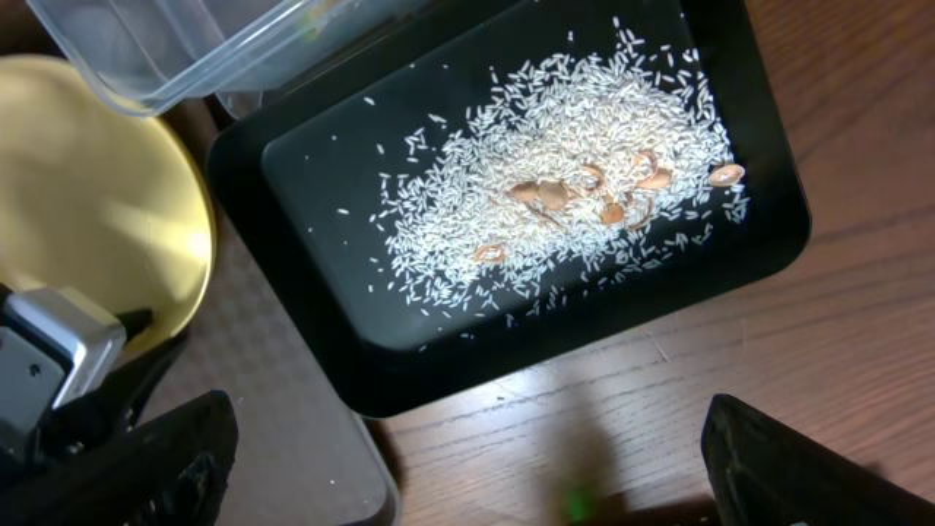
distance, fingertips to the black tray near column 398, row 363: 0.23 meters
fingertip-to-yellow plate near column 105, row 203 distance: 0.32 meters
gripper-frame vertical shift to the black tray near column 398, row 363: 0.12 meters down
